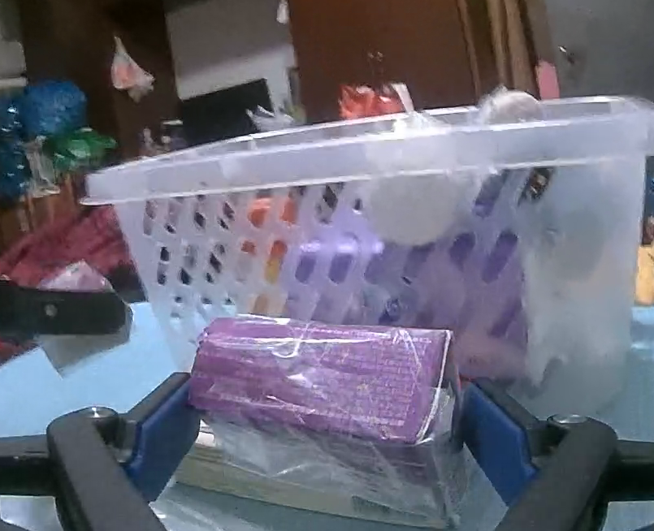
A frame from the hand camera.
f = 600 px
nearest to cam (the spot at pixel (303, 103)|the spot at pixel (350, 377))	the spot at pixel (350, 377)
the spot at pixel (97, 383) range from camera	37cm
the spot at pixel (97, 383) ↔ the spot at pixel (41, 480) distance	30cm
depth to the spot at pixel (532, 174)	21cm
depth of the spot at pixel (41, 480)	9cm
lens-to-spot at pixel (352, 166) distance	23cm
camera range to the spot at pixel (560, 295)	23cm
